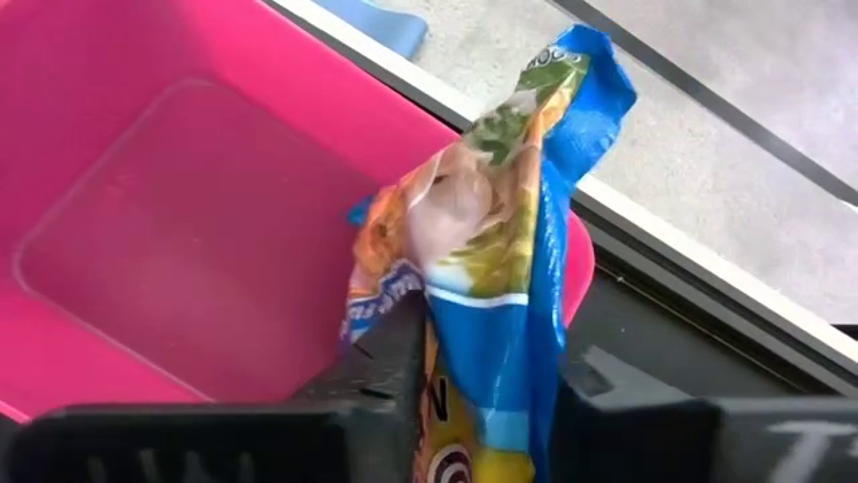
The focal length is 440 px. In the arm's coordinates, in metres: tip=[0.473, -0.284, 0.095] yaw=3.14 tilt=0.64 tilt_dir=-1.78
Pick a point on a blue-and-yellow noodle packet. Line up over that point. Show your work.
Blue-and-yellow noodle packet: pixel (503, 269)
Spot straight below the gripper: (469, 313)
Gap right in the image: about -0.002 m
Gap up in the image: about 0.004 m
Image right, in the arm's axes = (cos(yaw), sin(yaw)) = (cos(3.14), sin(3.14)) = (-1.000, 0.002)
Image up, in the arm's axes = (-sin(yaw), cos(yaw)) = (-0.002, -1.000)
Move = gap right * image right + gap up * image up = -0.002 * (-1.000, 0.002) + 0.004 * (-0.002, -1.000) = (0.002, -0.004) m
Goal = tip + move = (0.473, -0.284) + (0.002, -0.004) = (0.475, -0.288) m
Distance to move = sqrt(0.002^2 + (-0.004)^2) = 0.004 m
Lined up before the move (within 0.02 m)? 0.004 < 0.02, so yes
